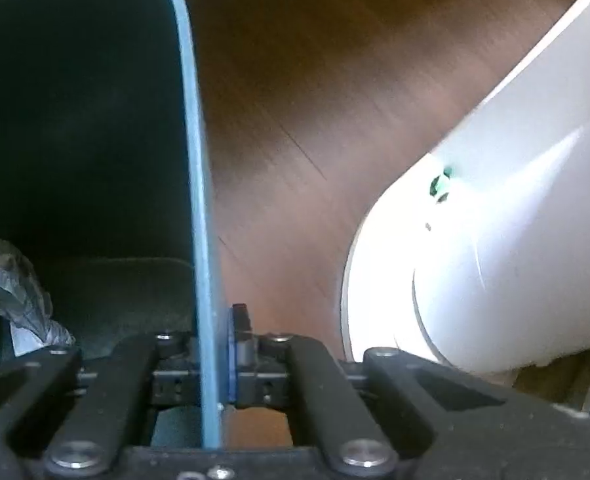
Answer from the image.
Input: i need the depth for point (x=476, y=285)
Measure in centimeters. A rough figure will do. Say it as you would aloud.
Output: Thirty-five centimetres.
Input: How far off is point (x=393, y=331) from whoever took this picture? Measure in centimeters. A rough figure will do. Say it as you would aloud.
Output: Forty centimetres.
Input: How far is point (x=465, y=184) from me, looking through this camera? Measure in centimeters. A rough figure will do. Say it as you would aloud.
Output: Forty-six centimetres.
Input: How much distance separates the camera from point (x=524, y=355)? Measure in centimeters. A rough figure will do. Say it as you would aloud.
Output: Thirty-five centimetres.
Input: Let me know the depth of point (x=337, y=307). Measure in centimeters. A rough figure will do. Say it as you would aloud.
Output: Forty centimetres.
